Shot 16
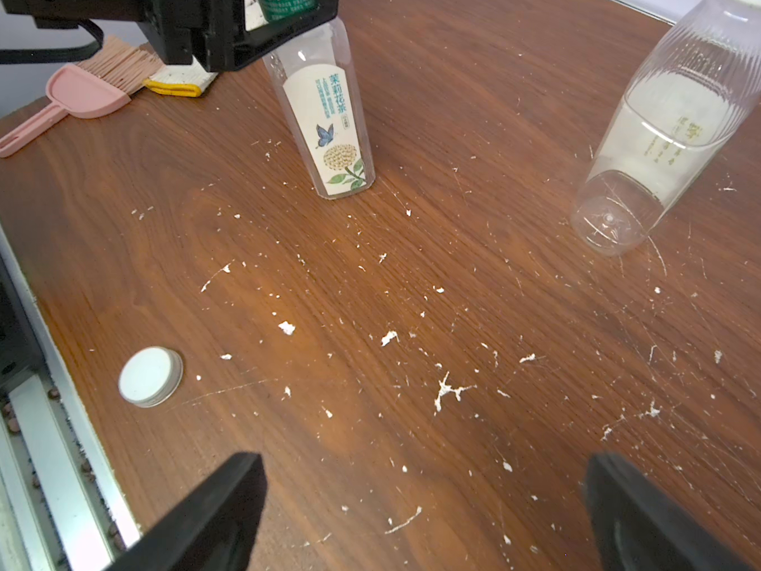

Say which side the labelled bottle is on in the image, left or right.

right

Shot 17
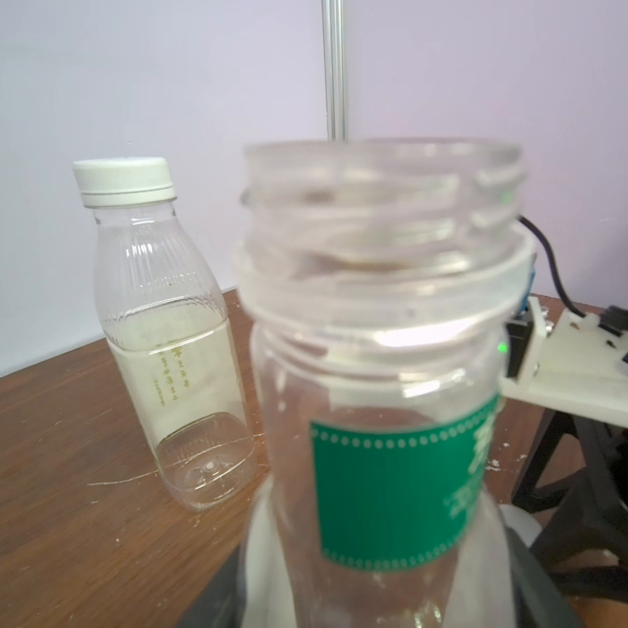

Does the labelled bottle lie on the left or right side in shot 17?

left

